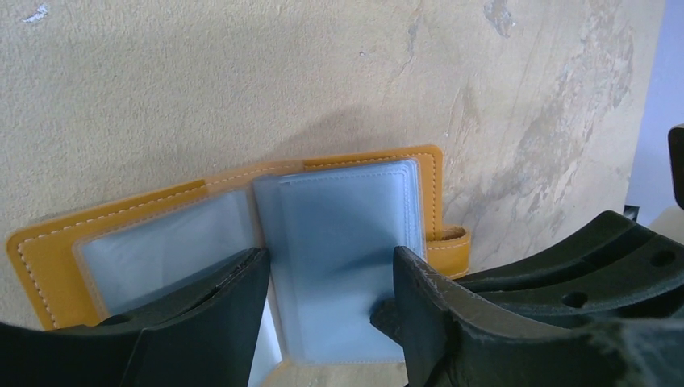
<question>In this image, is pixel (61, 134) over 0.2 m away from the camera?</question>
<answer>no</answer>
<question>Can you tell how far pixel (34, 370) is from the camera (m)? Round it. Tell me briefly.</question>
<answer>Close to 0.04 m.</answer>
<question>Between pixel (61, 134) and pixel (34, 370), how far is it (m)? Round it. Answer in a sentence.</question>
<answer>That's roughly 0.09 m.</answer>
<question>how far away is pixel (348, 170) from the camera in this shot
Measure in m. Round it. Answer in a sentence.</question>
<answer>It's 0.14 m away.</answer>
